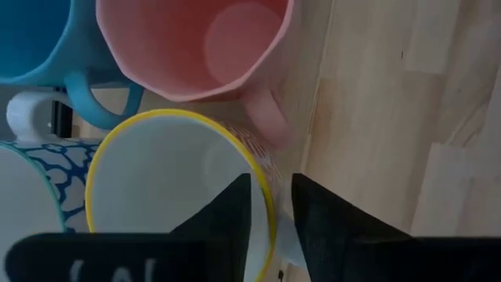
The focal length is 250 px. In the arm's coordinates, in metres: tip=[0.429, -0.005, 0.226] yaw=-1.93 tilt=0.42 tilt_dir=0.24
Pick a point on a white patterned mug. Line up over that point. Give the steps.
White patterned mug: pixel (44, 160)
Where the gripper would land: (303, 157)
Gap right in the picture ≈ -0.110 m
Gap up in the picture ≈ 0.011 m
Picture right, in the arm's axes = (cos(yaw), sin(yaw)) = (cos(-1.93), sin(-1.93)) = (-0.352, -0.936)
Picture up, in the arm's axes = (-sin(yaw), cos(yaw)) = (0.936, -0.352)
Move = gap right · picture right + gap up · picture up = -0.110 · (-0.352, -0.936) + 0.011 · (0.936, -0.352) = (0.049, 0.099) m
New position = tip + move = (0.429, -0.005) + (0.049, 0.099) = (0.478, 0.094) m
Length of the move = √(0.049² + 0.099²) = 0.110 m
Lined up before moving (within 0.02 m)? 0.110 ≥ 0.02, so no
